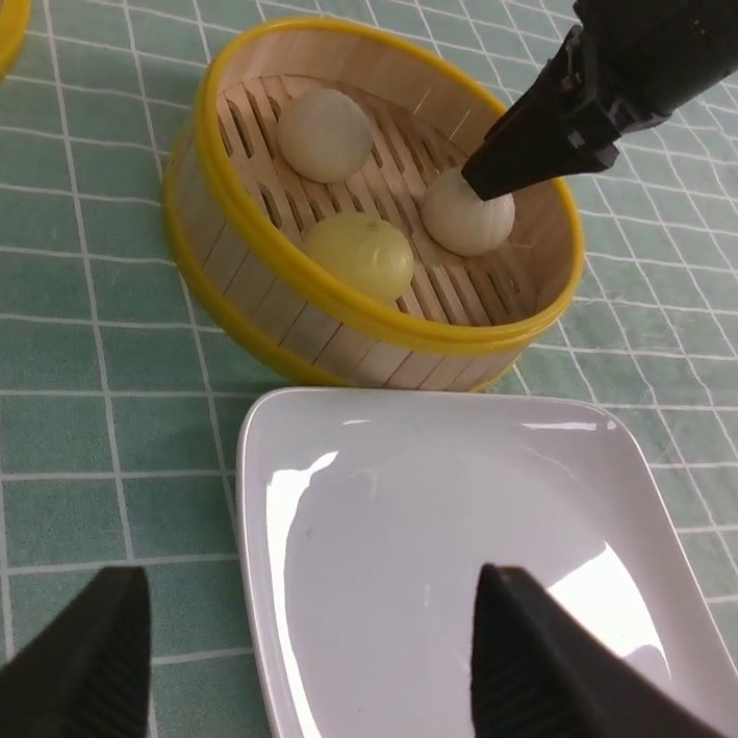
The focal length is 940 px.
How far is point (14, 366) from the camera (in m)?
0.407
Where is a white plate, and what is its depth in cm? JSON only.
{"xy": [409, 487], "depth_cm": 45.0}
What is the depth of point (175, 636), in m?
0.368
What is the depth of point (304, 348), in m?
0.445
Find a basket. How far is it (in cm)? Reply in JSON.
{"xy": [441, 341], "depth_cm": 43.3}
